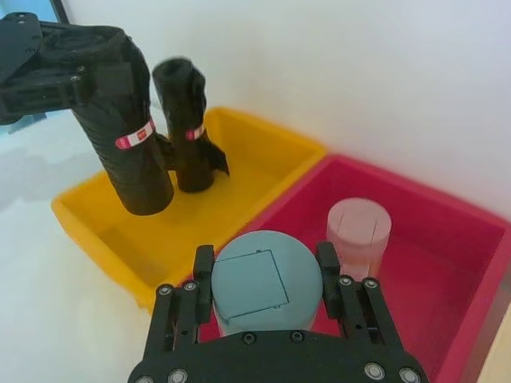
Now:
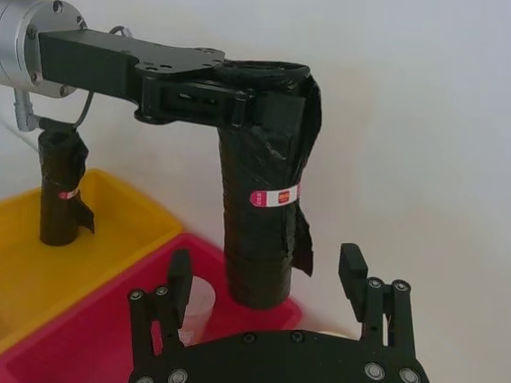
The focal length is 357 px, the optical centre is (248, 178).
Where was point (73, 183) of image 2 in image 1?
[197, 120]
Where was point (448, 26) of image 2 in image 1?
out of view
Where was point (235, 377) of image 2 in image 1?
on the gripper
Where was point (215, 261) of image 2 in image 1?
[380, 181]
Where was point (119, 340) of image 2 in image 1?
hidden
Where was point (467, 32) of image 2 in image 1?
out of view
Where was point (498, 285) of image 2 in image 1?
out of view
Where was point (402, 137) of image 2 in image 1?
out of view
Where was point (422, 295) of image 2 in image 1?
out of view
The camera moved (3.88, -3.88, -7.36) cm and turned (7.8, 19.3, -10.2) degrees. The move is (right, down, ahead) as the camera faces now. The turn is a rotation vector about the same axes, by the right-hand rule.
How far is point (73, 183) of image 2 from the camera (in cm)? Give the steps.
Same point in image 1: (197, 120)
Lens distortion: small
Corrected for the turn = (197, 120) rotated by (-7.8, -19.3, 10.2) degrees = (73, 145)
Shift in y = 145 − 183 = -38 px
Pixels from centre = 145 − 178 = -33 px
Depth = (focal length × move down − pixels from centre × move ahead) ÷ shift = (357 × (-3.88) − (-33) × (-7.36)) ÷ (-38) = (-1385.16 − 242.88) ÷ (-38) = -1628.04 ÷ (-38) = 42.8 cm
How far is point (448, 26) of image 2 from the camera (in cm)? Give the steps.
Same point in image 1: out of view, so can't triangulate
Estimated depth ≈ 25.5 cm
